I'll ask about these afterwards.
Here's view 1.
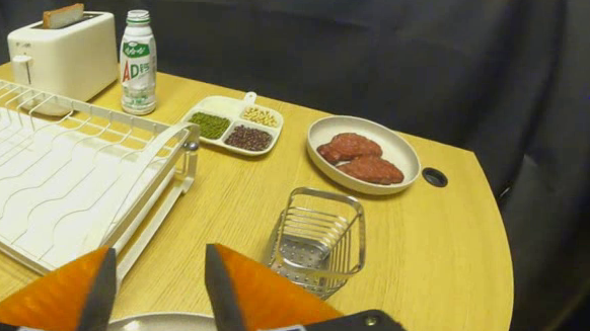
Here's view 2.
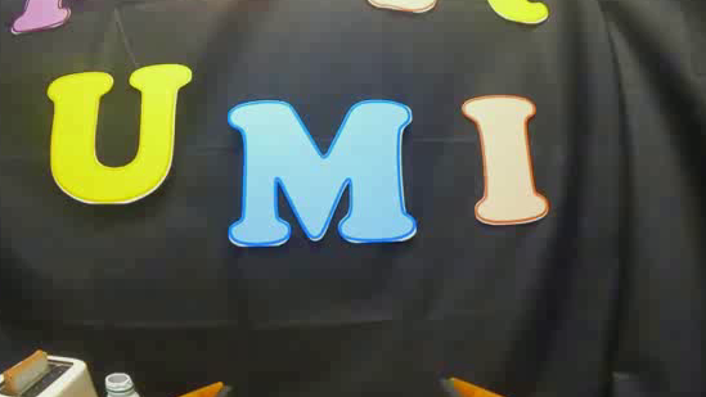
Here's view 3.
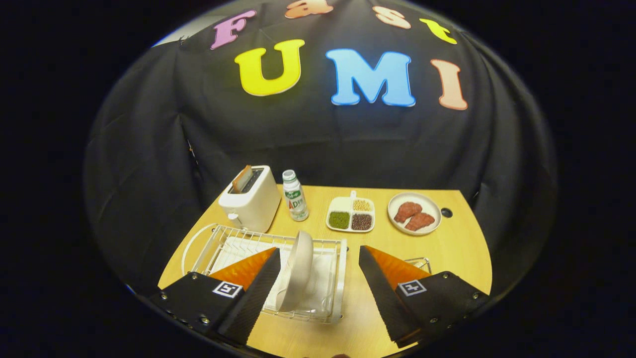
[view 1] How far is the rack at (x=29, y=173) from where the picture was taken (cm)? 30.5
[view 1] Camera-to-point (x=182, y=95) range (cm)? 58.9
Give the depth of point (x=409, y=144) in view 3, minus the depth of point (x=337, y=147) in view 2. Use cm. -14.5
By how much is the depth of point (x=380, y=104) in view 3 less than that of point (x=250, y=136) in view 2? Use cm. 20.5
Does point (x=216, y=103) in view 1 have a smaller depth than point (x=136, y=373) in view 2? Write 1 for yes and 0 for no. 1
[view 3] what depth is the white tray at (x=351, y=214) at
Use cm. 50.2
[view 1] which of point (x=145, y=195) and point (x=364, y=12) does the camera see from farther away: point (x=364, y=12)
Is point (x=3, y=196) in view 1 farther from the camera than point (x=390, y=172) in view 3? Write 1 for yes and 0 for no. 0
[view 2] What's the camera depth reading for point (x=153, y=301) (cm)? 67.3
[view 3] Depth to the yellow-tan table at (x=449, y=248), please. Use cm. 33.8
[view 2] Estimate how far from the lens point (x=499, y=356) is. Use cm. 74.6
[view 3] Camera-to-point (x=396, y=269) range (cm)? 9.4
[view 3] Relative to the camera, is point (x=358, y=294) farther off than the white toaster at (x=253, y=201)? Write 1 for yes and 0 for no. 0
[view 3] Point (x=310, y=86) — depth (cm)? 48.4
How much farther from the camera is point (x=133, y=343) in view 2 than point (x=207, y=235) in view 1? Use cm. 32.6
